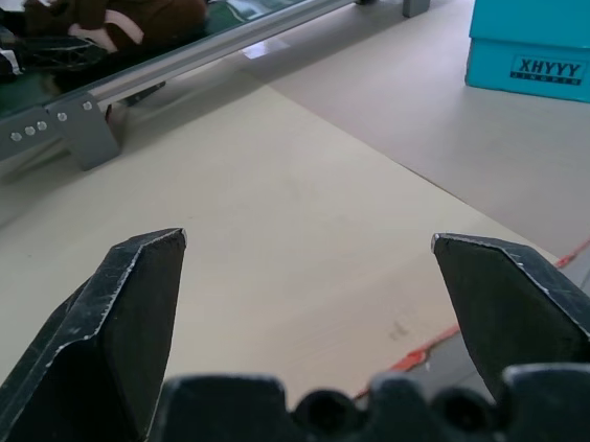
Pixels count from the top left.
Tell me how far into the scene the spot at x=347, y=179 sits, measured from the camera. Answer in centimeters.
32.2 cm
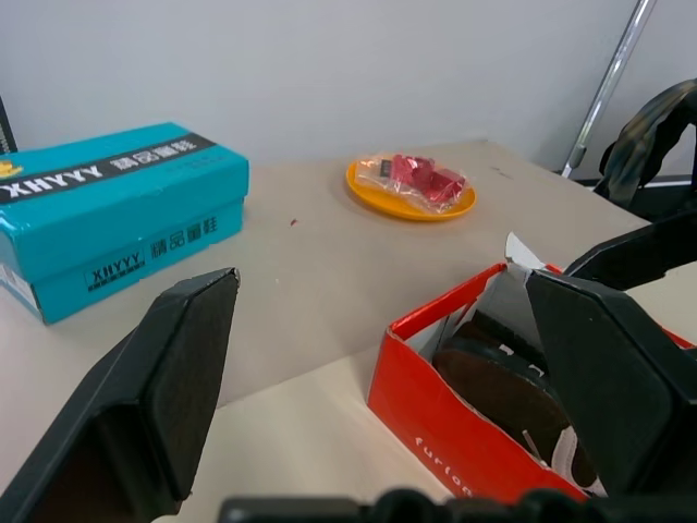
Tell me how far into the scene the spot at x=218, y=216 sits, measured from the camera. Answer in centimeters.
44.7 cm
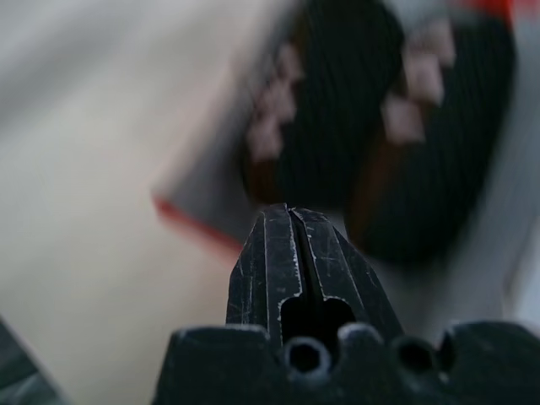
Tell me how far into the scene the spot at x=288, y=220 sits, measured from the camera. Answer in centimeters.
8.0 cm
